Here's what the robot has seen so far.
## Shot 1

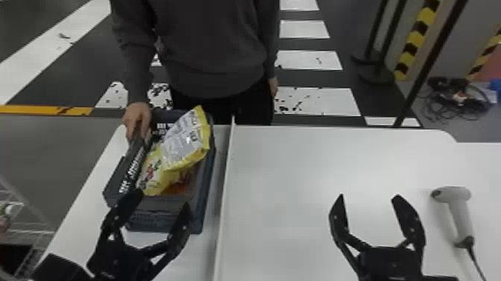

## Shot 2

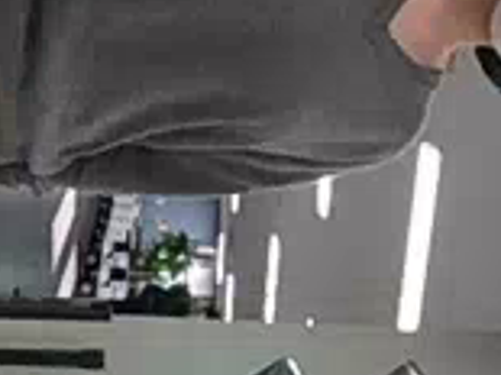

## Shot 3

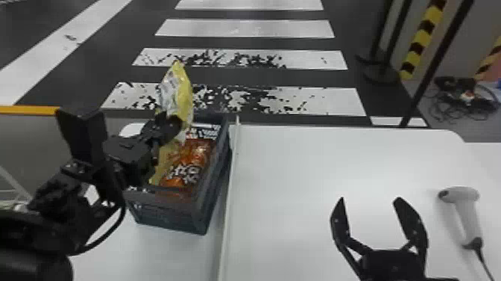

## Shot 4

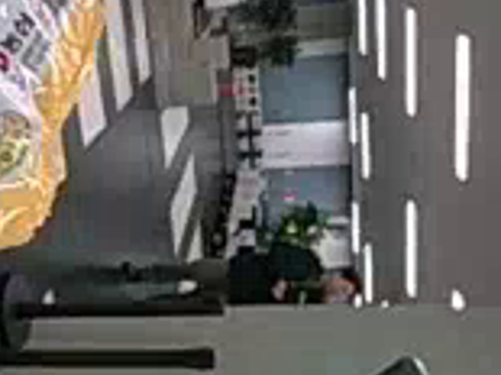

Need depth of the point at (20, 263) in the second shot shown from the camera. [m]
Approx. 5.40 meters.

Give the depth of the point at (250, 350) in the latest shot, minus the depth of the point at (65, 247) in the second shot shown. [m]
-5.05 meters.

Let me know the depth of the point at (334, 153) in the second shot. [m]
Approx. 0.85 meters.

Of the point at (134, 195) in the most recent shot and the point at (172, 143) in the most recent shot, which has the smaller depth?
The point at (134, 195) in the most recent shot.

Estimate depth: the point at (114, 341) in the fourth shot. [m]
Approx. 3.00 meters.

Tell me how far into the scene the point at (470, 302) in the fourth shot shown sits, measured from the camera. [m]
Approx. 6.50 meters.

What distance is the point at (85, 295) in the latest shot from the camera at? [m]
Approx. 3.99 meters.

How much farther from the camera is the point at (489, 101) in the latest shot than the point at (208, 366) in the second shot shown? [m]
2.76 meters.

